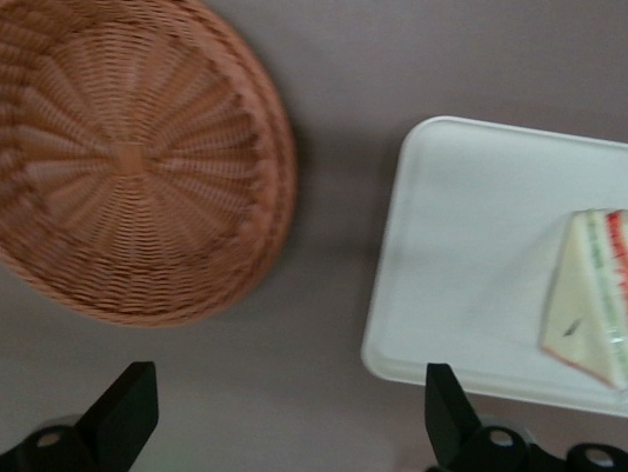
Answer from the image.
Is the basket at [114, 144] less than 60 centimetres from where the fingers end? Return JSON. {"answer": true}
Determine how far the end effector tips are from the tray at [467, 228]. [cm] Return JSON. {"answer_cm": 28.7}
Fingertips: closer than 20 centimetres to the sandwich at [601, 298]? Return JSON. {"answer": false}
